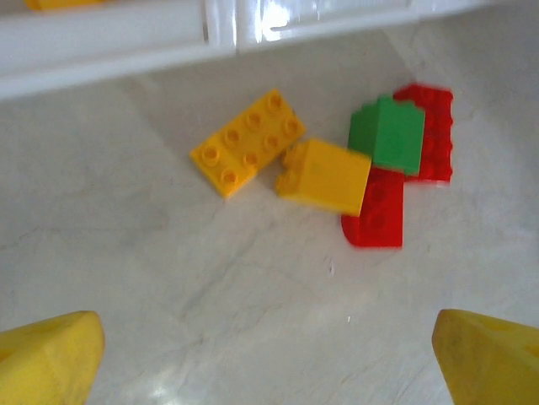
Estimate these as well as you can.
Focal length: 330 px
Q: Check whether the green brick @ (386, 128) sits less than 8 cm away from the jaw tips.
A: nope
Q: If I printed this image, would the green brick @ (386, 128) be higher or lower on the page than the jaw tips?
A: The green brick @ (386, 128) is higher in the image.
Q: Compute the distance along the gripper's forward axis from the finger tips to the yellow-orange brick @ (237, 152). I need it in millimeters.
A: 110 mm.
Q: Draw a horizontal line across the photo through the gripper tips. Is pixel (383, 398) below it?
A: Yep.
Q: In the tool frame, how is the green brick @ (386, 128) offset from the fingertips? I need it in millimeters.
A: Go 69 mm right, 28 mm up and 120 mm forward.
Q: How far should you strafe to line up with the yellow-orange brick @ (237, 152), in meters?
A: For the yellow-orange brick @ (237, 152): 0.016 m left.
